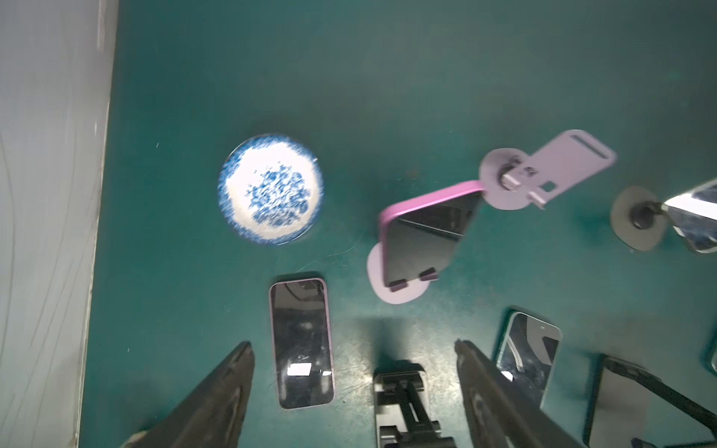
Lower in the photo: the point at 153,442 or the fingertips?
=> The point at 153,442
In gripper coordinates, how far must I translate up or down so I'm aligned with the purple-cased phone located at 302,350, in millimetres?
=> 196 mm down
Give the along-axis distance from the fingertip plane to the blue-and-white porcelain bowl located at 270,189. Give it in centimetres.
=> 24.4 cm
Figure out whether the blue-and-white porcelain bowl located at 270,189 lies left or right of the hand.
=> Left
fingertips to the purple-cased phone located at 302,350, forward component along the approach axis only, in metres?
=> 0.149 m
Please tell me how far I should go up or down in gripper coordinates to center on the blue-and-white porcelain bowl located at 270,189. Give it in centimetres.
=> 2.9 cm down
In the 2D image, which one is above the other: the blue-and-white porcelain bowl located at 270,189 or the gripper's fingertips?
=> The blue-and-white porcelain bowl located at 270,189
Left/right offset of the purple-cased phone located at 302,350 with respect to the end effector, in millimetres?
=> 66 mm to the left
